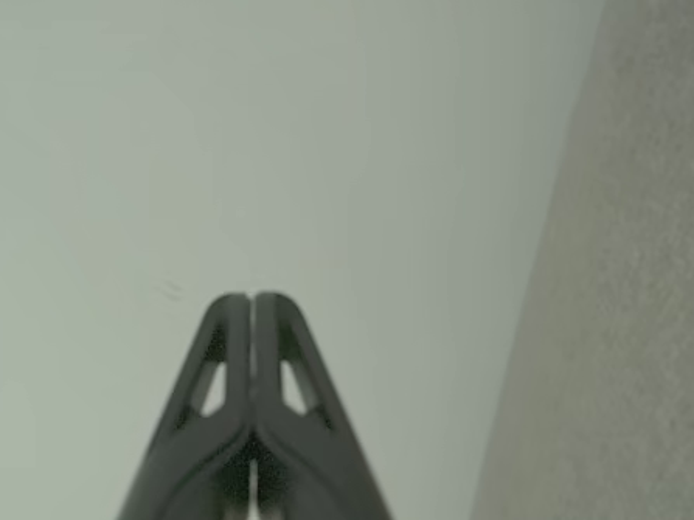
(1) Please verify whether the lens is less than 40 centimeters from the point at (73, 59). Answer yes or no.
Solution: No.
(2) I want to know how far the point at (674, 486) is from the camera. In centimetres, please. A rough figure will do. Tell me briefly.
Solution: Somewhere near 27 centimeters.
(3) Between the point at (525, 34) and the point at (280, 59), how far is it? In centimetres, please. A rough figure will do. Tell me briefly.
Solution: Straight line: 18 centimeters.
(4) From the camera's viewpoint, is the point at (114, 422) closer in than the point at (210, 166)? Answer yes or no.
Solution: No.
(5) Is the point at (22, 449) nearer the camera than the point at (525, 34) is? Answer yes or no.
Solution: No.
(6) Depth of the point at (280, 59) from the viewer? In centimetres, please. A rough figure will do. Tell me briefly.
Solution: About 57 centimeters.
